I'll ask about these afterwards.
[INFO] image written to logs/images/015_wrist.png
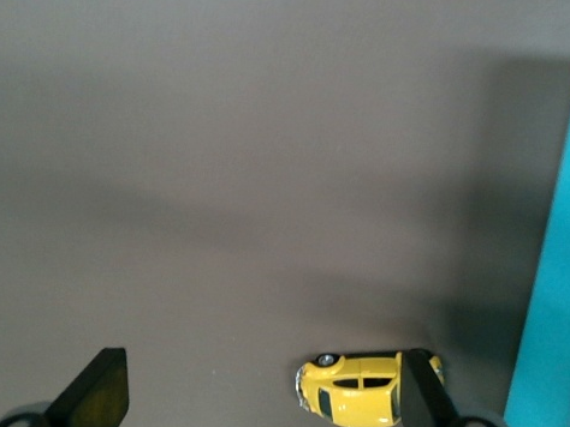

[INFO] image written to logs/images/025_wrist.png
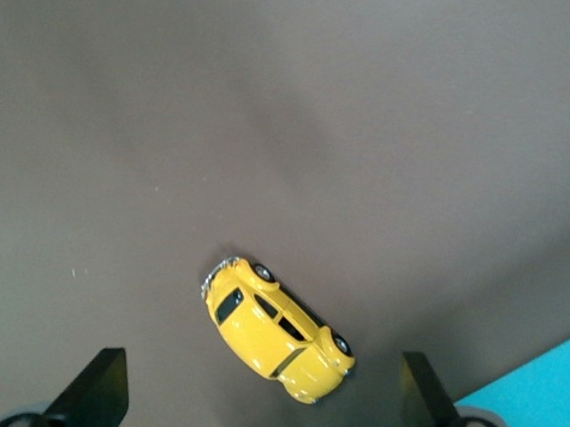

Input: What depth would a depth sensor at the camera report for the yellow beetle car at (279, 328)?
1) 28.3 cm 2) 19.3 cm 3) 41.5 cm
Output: 1
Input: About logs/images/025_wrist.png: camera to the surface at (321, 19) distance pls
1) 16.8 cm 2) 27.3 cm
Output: 2
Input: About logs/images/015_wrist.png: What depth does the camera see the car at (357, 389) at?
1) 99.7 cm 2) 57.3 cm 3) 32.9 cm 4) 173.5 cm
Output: 3
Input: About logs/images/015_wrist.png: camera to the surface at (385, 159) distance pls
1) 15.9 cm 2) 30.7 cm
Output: 2
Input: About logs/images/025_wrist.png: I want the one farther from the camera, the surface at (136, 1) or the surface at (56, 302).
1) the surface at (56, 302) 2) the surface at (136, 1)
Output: 1
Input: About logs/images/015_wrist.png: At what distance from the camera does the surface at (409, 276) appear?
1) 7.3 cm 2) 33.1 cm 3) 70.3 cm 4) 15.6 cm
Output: 2
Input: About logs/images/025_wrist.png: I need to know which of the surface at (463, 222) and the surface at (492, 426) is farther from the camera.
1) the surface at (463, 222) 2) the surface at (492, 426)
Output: 1
